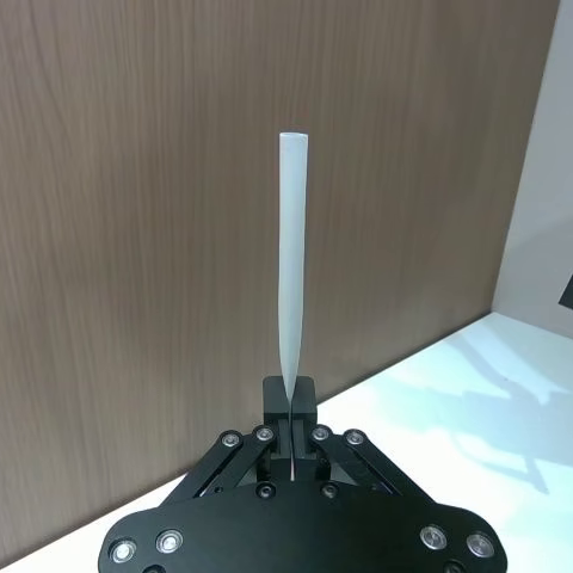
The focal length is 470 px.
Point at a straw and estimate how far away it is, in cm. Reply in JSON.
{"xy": [291, 257], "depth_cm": 15.3}
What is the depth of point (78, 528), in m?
0.376
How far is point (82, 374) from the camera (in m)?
0.334
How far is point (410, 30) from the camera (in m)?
0.439
